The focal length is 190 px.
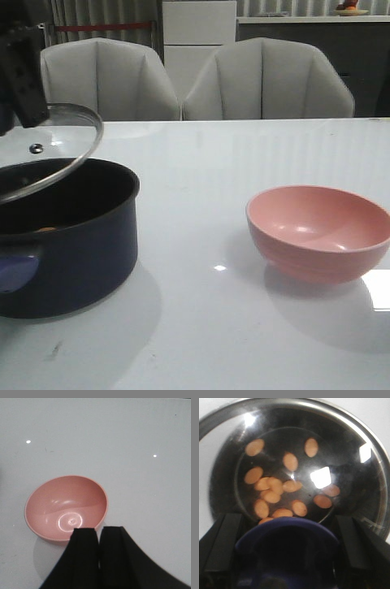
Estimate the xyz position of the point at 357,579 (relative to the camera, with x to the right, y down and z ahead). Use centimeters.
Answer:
(2.5, 3.4, 8.1)

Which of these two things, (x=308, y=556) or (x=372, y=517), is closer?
(x=308, y=556)

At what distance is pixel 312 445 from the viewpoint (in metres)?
0.261

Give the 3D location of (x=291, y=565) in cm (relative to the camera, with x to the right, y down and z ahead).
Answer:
(-0.2, 3.4, 9.4)

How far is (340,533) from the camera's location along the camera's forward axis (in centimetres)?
9.7

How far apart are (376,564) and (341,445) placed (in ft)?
0.583

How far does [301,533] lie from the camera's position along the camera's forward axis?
89 mm

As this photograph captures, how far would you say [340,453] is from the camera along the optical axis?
9.50 inches

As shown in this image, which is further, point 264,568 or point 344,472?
point 344,472

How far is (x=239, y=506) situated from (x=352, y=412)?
202 mm

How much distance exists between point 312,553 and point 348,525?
0.077 feet

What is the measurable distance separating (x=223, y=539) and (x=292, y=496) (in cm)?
18.7

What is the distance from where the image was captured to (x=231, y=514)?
10.2 centimetres

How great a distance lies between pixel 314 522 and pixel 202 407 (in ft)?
0.748

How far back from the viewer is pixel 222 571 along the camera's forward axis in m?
0.073

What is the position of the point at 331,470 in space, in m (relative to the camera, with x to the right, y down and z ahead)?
(0.050, -0.031, 0.264)

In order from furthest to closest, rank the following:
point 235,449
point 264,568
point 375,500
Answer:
point 235,449
point 375,500
point 264,568

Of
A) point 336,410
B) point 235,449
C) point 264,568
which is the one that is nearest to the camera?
point 264,568

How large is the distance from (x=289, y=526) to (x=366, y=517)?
159 mm

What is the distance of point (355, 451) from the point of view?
21.9cm

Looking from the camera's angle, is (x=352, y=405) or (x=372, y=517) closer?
(x=372, y=517)

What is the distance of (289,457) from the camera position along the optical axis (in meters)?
0.262

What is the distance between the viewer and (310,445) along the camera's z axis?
26.1 centimetres
